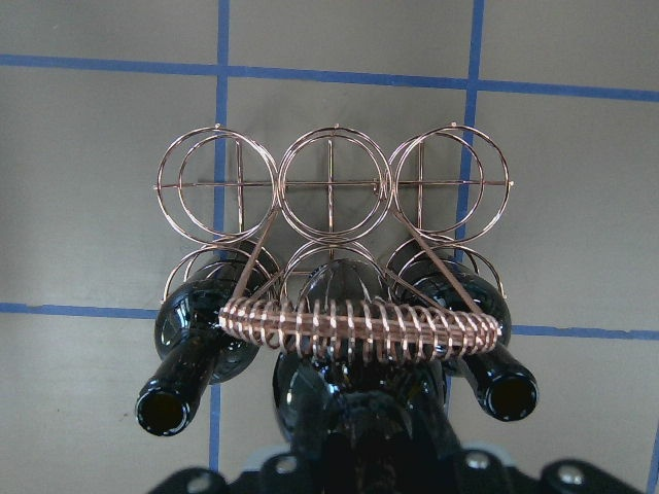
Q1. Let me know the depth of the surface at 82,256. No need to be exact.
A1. 47 cm

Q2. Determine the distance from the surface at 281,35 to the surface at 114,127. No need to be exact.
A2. 18 cm

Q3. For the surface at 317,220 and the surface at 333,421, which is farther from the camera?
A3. the surface at 317,220

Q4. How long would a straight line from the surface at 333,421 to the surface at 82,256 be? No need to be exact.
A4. 41 cm

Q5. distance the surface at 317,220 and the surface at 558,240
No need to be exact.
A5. 24 cm

